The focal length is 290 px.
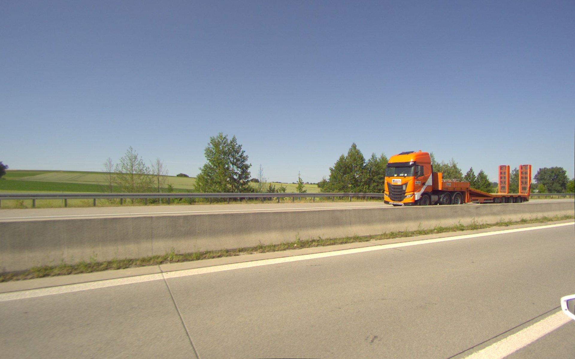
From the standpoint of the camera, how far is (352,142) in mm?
32518

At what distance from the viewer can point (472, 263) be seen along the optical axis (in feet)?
18.3

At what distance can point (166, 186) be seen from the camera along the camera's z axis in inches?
922

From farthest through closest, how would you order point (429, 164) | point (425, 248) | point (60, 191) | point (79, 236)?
1. point (429, 164)
2. point (60, 191)
3. point (425, 248)
4. point (79, 236)

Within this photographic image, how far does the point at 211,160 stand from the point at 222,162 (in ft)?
2.77

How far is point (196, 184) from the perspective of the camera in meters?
24.2

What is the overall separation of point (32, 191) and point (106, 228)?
47.6 ft

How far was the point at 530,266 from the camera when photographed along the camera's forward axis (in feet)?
18.0

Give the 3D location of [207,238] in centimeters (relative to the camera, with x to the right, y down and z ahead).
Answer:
(-171, 113, 609)

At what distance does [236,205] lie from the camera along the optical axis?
17954 mm

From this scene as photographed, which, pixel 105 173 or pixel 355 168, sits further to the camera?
pixel 355 168

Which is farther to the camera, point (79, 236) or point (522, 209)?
point (522, 209)

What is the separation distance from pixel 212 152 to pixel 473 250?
2137 centimetres

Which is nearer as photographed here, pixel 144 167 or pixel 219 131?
pixel 144 167

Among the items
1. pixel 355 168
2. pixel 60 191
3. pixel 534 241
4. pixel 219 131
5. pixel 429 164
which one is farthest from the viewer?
pixel 355 168

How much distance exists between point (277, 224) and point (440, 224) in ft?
20.3

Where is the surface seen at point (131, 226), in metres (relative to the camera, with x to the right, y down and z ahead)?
(-2.90, 0.78, 5.40)

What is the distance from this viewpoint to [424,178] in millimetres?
20044

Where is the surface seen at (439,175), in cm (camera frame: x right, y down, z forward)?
(1056, -42, 2084)

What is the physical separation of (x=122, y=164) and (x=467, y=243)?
73.8 feet

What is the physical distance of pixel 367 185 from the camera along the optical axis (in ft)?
106

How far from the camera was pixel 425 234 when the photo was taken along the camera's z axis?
8631 millimetres

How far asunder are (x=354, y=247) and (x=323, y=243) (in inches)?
30.7
